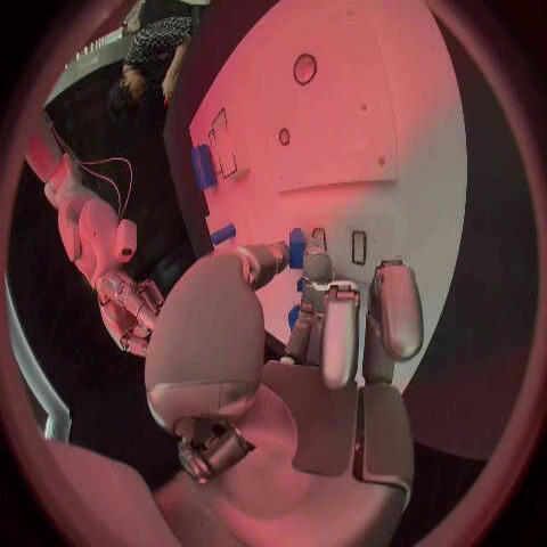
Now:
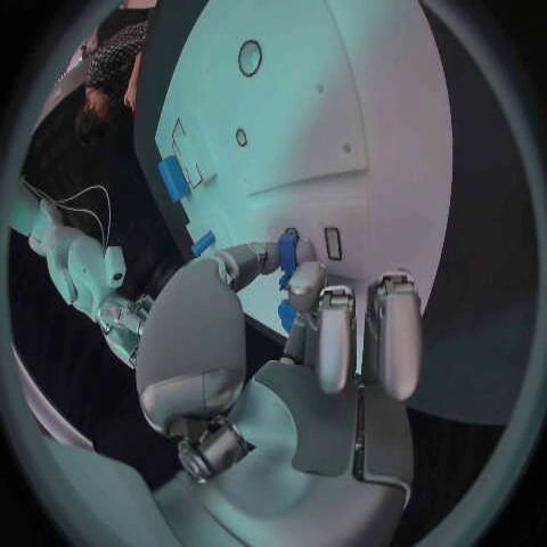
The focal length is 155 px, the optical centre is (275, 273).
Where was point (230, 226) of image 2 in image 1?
[254, 222]
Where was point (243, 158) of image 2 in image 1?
[282, 157]
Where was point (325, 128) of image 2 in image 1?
[364, 141]
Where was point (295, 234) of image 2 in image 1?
[323, 235]
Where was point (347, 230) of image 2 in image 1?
[373, 236]
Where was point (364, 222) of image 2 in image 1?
[389, 230]
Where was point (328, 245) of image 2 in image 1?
[354, 249]
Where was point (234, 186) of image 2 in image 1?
[267, 182]
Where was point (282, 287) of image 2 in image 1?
[298, 289]
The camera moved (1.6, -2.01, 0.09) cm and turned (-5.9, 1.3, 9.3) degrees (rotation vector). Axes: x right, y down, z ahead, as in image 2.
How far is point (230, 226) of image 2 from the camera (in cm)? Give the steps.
In image 1: (254, 222)
Lens distortion: too large to triangulate
Depth by eye: about 19.3 cm
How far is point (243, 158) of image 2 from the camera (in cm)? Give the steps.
In image 1: (282, 157)
Lens distortion: too large to triangulate
Depth by eye: about 11.8 cm
